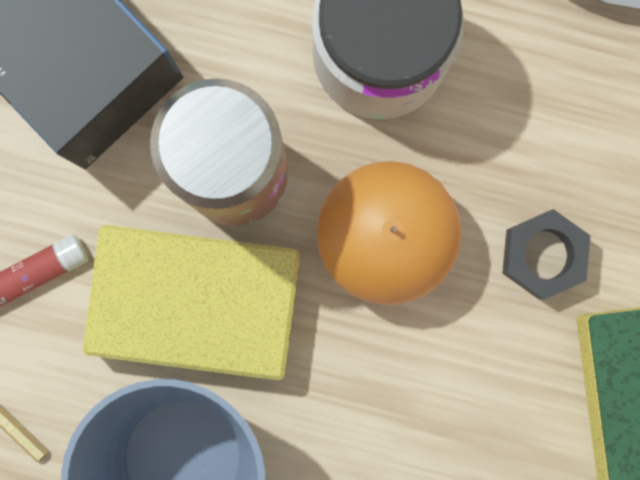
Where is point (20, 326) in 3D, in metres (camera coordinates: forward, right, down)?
(0.652, -0.150, 0.043)

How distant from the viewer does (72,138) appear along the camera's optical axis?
1.911ft

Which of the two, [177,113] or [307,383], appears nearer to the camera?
[177,113]

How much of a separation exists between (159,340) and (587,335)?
8.10 inches

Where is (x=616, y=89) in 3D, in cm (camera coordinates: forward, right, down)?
(65.8, 15.0, -7.6)

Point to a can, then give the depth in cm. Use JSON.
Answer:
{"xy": [220, 151], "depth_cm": 52.2}

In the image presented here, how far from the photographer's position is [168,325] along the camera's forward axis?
62.1 cm

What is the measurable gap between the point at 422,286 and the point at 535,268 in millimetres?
79

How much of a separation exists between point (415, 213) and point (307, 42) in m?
0.120

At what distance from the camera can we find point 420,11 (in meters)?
0.563

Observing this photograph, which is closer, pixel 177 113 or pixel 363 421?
pixel 177 113

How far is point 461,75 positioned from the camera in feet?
2.160

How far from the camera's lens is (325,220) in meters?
0.609

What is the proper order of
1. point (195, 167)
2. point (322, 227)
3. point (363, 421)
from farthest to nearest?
point (363, 421), point (322, 227), point (195, 167)

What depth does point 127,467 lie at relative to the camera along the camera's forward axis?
64.5cm

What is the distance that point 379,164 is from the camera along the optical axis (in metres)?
0.612

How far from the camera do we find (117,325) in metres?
0.621

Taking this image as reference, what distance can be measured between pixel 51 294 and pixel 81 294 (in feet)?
0.049
